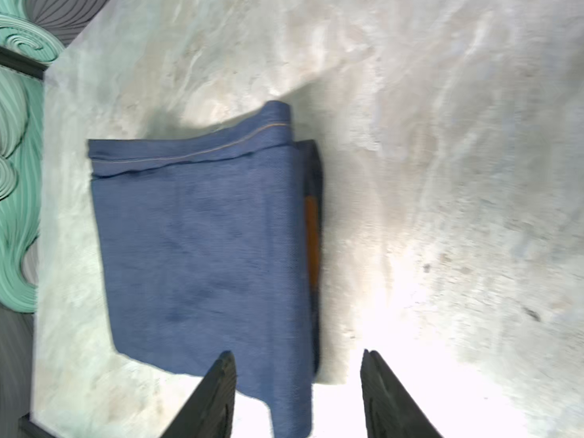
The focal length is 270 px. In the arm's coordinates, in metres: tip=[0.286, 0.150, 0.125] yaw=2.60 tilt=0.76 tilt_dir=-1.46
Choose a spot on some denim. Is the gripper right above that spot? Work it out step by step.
Denim: pixel (197, 203)
Going straight down, the gripper lands at: (374, 305)
Gap right in the image ~ -0.149 m
Gap up in the image ~ 0.077 m
Image right, in the arm's axes = (cos(yaw), sin(yaw)) = (cos(2.60), sin(2.60)) = (-0.857, 0.516)
Image up, in the arm's axes = (-sin(yaw), cos(yaw)) = (-0.516, -0.857)
Move = gap right * image right + gap up * image up = -0.149 * (-0.857, 0.516) + 0.077 * (-0.516, -0.857) = (0.088, -0.143) m
New position = tip + move = (0.286, 0.150) + (0.088, -0.143) = (0.374, 0.007) m
Length of the move = sqrt(0.088**2 + (-0.143)**2) = 0.168 m
Lined up (within 0.02 m)? 0.168 >= 0.02, so no
